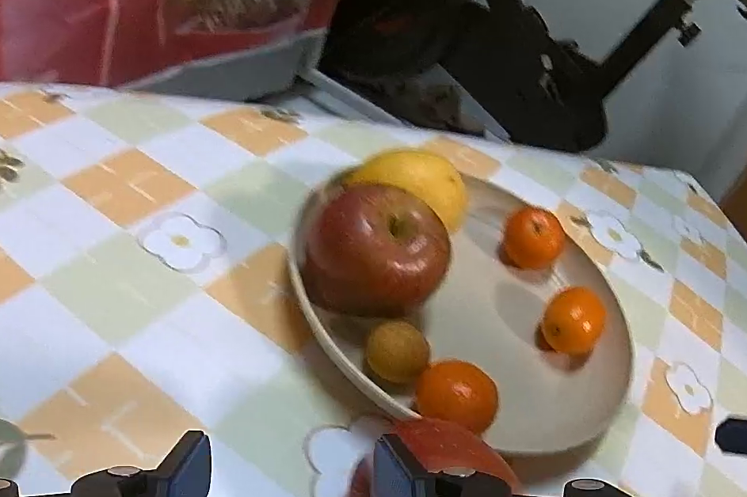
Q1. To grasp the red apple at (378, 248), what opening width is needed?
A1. about 0.065 metres

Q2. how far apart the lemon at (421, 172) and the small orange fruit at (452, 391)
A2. about 0.116 metres

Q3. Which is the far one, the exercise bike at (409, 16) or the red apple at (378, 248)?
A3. the exercise bike

